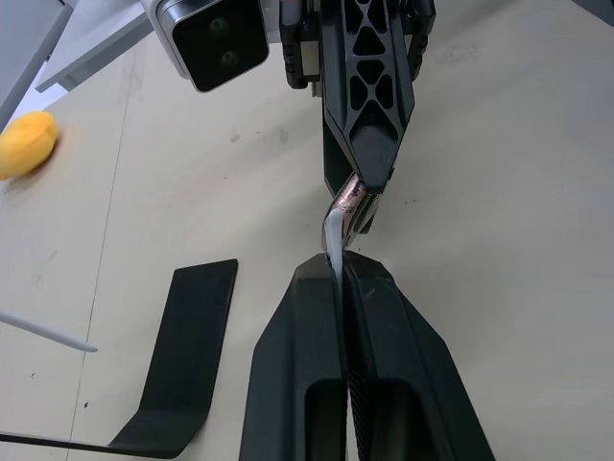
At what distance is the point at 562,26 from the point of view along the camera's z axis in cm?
22.8

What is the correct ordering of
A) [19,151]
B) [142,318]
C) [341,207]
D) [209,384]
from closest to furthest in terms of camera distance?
[341,207]
[209,384]
[142,318]
[19,151]

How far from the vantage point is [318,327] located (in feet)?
0.213

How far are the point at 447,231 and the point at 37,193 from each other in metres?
0.514

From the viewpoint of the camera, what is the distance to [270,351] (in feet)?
0.216

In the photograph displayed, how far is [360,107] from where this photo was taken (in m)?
0.118

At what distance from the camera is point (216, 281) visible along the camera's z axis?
25.3 cm

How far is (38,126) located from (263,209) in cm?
42.3

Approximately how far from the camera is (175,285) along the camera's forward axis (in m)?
0.271

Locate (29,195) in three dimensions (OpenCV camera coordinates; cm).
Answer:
(-36.6, -4.7, 49.6)

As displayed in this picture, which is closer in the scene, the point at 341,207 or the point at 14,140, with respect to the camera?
the point at 341,207

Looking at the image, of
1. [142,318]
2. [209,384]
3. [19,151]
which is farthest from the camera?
[19,151]

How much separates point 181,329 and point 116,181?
23.2 cm

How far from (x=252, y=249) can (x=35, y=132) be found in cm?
42.5

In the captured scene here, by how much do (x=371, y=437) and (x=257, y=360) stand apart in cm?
2.5

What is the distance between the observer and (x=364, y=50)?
12.7 cm

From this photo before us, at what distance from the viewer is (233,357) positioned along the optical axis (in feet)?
0.722

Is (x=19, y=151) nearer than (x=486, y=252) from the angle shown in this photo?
No

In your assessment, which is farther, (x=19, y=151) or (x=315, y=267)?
(x=19, y=151)

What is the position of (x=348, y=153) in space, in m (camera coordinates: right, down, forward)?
(0.013, -0.024, 0.115)

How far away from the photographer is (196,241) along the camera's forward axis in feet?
0.949

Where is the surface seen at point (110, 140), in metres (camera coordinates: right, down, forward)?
(-0.242, -0.112, 0.466)

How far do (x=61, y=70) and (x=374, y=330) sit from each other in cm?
108.3
